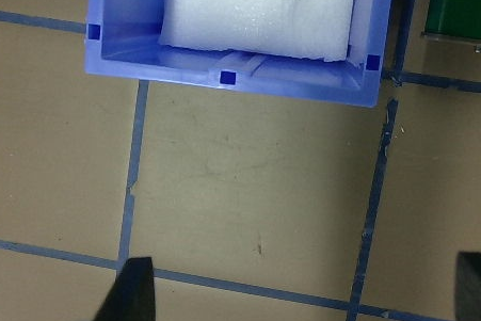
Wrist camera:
Ignoring left and right, is the white foam liner at <260, 1> up or down from the blue bin at <226, 75> in the picture?
A. up B. down
=> A. up
To come in line with the gripper, should the blue bin at <226, 75> be moved right or left in this photo?
A. left B. right
=> B. right
Does the gripper overshoot the white foam liner at <260, 1> with its fingertips when it advances 60 cm in its pointing direction?
A. Yes B. No
=> A. Yes
Sideways direction to move the gripper toward the white foam liner at <260, 1>?
A. left B. right
=> A. left
